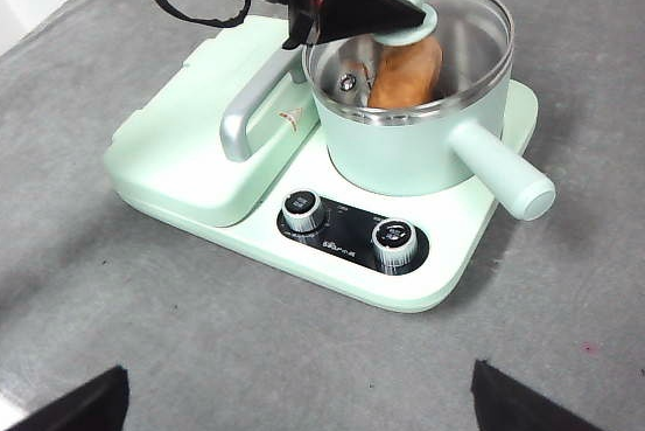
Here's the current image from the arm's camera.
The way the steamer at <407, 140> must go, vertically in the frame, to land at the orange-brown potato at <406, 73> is up.
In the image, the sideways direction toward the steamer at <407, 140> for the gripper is right.
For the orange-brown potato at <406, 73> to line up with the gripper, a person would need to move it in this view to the left.
